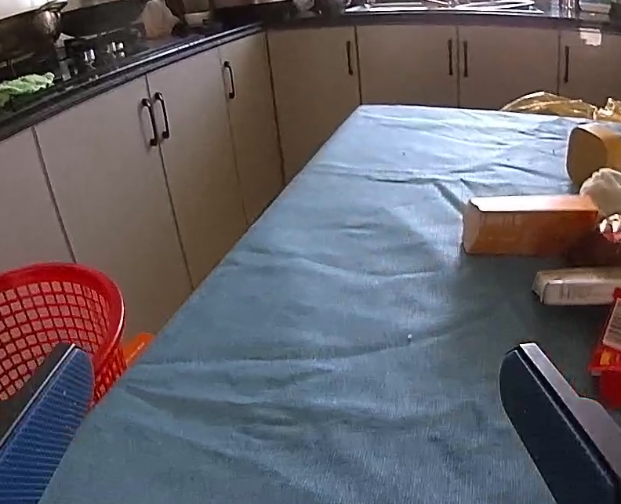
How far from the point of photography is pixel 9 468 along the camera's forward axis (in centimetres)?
7.0

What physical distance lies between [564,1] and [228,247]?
1757mm

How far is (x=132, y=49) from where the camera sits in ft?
4.08

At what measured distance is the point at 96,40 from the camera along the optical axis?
1265mm

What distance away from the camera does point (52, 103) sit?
844 mm

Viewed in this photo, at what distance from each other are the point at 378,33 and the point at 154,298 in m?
1.18

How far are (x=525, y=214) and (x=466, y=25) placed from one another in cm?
142.0

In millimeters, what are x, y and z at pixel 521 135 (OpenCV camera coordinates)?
(286, -153, 594)

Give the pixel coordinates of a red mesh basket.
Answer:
[11,343]

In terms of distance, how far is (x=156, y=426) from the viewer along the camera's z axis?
24.5 cm

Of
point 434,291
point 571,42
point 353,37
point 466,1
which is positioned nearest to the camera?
point 434,291

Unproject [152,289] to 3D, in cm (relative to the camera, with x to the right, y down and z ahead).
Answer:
(-43.1, 10.8, 127.3)

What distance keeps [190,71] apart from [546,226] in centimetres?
120.6

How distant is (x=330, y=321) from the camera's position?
31.5cm

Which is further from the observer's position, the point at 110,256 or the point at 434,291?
the point at 110,256

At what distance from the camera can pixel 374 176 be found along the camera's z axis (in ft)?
1.66

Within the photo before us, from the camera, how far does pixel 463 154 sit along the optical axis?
545 millimetres

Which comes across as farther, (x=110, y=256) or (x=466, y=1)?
(x=466, y=1)
